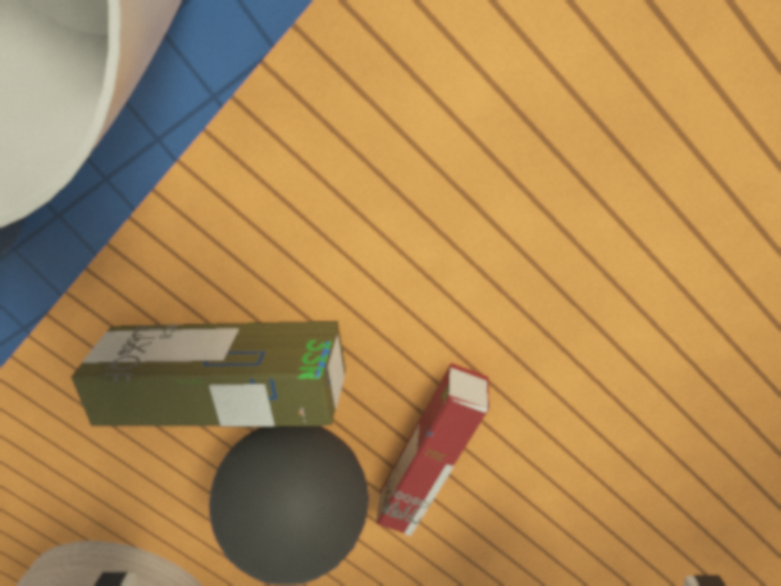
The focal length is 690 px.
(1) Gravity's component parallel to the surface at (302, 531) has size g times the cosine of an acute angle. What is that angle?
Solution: approx. 54 deg
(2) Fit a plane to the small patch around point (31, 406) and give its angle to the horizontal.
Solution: approx. 0 deg
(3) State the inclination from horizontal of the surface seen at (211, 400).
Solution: approx. 0 deg
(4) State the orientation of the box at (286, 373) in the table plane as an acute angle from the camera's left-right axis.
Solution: approx. 5 deg
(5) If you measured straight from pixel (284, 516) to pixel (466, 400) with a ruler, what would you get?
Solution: approx. 5.2 cm
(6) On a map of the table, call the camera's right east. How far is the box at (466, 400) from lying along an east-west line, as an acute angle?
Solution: approx. 69 deg
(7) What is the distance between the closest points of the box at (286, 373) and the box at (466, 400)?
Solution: approx. 2.5 cm
